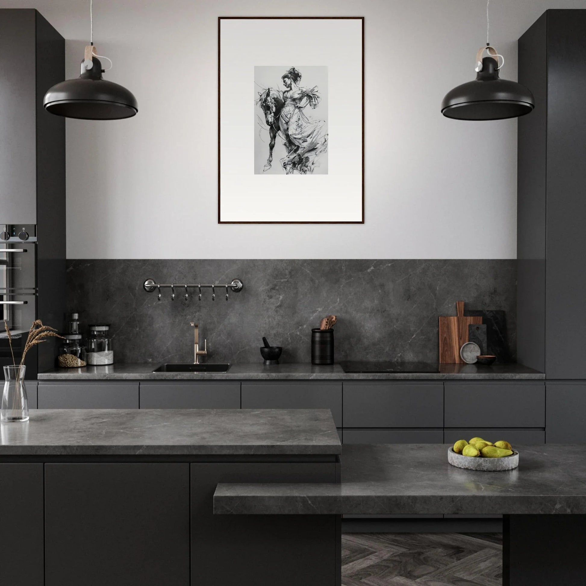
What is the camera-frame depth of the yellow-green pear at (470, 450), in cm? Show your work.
Edge pixels: (461, 451), (479, 451)
Actual size across the line of sight ≈ 6.5 cm
Size in pixels = 479 - 461 = 18 px
Focal length ≈ 590 px
Distance from the camera = focal length × actual size / size in pixels = 590 × 6.5 / 18 = 213.1 cm
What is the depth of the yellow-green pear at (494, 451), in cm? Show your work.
Edge pixels: (480, 451), (513, 451)
Actual size across the line of sight ≈ 11.8 cm
Size in pixels = 513 - 480 = 33 px
Distance from the camera = focal length × actual size / size in pixels = 590 × 11.8 / 33 = 211.0 cm
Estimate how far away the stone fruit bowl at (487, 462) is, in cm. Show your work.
Edge pixels: (447, 458), (518, 461)
Actual size across the line of sight ≈ 25.6 cm
Size in pixels = √((518 - 447)² + (461 - 458)²) = 71 px
Distance from the camera = focal length × actual size / size in pixels = 590 × 25.6 / 71 = 212.7 cm
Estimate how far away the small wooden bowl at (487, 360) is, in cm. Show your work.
Edge pixels: (476, 359), (496, 360)
Actual size across the line of sight ≈ 14.0 cm
Size in pixels = √((496 - 476)² + (360 - 359)²) = 20 px
Distance from the camera = focal length × actual size / size in pixels = 590 × 14.0 / 20 = 413.0 cm
